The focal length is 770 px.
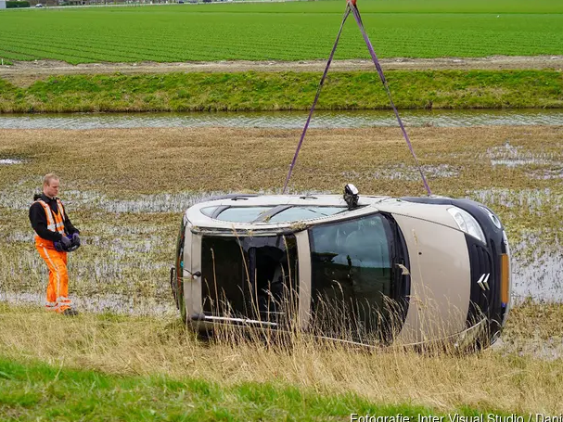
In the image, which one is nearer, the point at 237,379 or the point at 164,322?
the point at 237,379

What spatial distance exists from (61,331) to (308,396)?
12.0 feet

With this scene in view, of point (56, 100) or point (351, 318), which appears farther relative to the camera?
point (56, 100)

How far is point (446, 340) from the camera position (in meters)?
7.01

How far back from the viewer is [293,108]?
117ft

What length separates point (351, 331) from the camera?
283 inches

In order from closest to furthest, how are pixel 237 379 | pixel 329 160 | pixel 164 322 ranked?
1. pixel 237 379
2. pixel 164 322
3. pixel 329 160

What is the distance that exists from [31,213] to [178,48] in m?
51.1

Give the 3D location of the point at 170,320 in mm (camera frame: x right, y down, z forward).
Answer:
(-1275, 1254, 8883)

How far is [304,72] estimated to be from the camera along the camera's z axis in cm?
4033

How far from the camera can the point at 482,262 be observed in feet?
23.4

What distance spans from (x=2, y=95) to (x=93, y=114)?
722 centimetres

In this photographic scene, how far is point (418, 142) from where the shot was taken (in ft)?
75.9

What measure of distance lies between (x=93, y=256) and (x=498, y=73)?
29764 millimetres

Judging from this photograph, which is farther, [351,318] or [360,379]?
[351,318]

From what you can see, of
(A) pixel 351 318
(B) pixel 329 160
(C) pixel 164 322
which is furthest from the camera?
(B) pixel 329 160

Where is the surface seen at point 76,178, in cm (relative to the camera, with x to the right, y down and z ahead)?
(-492, -78, 1862)

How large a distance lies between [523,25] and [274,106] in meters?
43.5

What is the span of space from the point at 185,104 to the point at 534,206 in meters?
25.1

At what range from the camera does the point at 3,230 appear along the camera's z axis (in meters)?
13.6

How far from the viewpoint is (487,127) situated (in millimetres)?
26227

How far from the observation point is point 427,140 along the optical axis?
2348 centimetres

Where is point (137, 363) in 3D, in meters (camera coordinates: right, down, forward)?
(-1.21, 1.28, 6.53)
